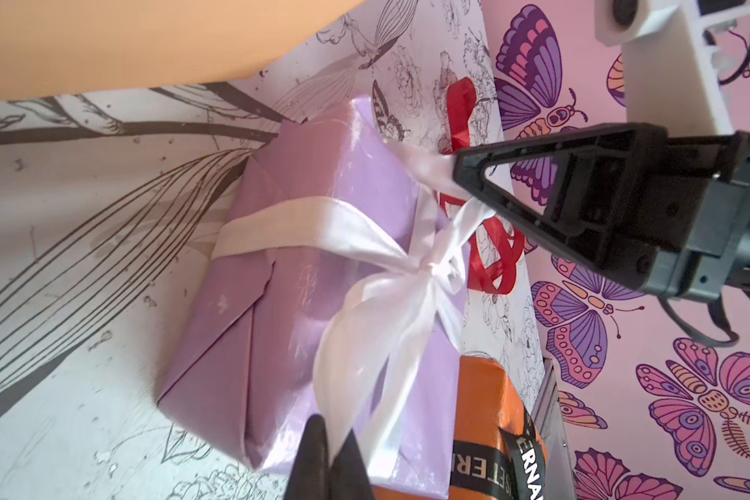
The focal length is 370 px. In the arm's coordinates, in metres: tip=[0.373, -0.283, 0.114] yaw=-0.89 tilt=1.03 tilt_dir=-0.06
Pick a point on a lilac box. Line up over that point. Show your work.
Lilac box: at (236, 383)
Going straight down, the gripper lands at: (253, 414)
Gap right in the picture ~ 0.001 m
Gap up in the picture ~ 0.007 m
Picture right, in the arm's axes = (cos(yaw), sin(yaw)) = (cos(-0.89), sin(-0.89)) = (0.629, -0.777)
Picture up, in the arm's axes = (-sin(yaw), cos(yaw)) = (0.777, 0.629)
Move = gap right * picture right + gap up * picture up = 0.001 * (0.629, -0.777) + 0.007 * (0.777, 0.629) = (0.006, 0.004) m
Target = tip + move = (0.373, -0.283) + (0.006, 0.004) = (0.379, -0.279) m
Length of the move = sqrt(0.006**2 + 0.004**2) = 0.007 m
Lined up already (within 0.02 m)? 0.007 < 0.02, so yes
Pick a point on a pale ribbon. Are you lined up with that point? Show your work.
Pale ribbon: at (349, 236)
Going straight down, the gripper lands at: (253, 414)
Gap right in the picture ~ 0.033 m
Gap up in the picture ~ 0.056 m
Picture right, in the arm's axes = (cos(yaw), sin(yaw)) = (cos(-0.89), sin(-0.89)) = (0.629, -0.777)
Picture up, in the arm's axes = (-sin(yaw), cos(yaw)) = (0.777, 0.629)
Move = gap right * picture right + gap up * picture up = 0.033 * (0.629, -0.777) + 0.056 * (0.777, 0.629) = (0.064, 0.010) m
Target = tip + move = (0.373, -0.283) + (0.064, 0.010) = (0.437, -0.273) m
Length of the move = sqrt(0.064**2 + 0.010**2) = 0.065 m
Lined up (within 0.02 m)? 0.065 >= 0.02, so no
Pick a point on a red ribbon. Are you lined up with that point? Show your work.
Red ribbon: at (462, 99)
Going straight down, the gripper lands at: (253, 414)
Gap right in the picture ~ 0.312 m
Gap up in the picture ~ 0.255 m
Picture right, in the arm's axes = (cos(yaw), sin(yaw)) = (cos(-0.89), sin(-0.89)) = (0.629, -0.777)
Picture up, in the arm's axes = (-sin(yaw), cos(yaw)) = (0.777, 0.629)
Move = gap right * picture right + gap up * picture up = 0.312 * (0.629, -0.777) + 0.255 * (0.777, 0.629) = (0.394, -0.082) m
Target = tip + move = (0.373, -0.283) + (0.394, -0.082) = (0.767, -0.365) m
Length of the move = sqrt(0.394**2 + (-0.082)**2) = 0.402 m
Lined up (within 0.02 m)? 0.402 >= 0.02, so no
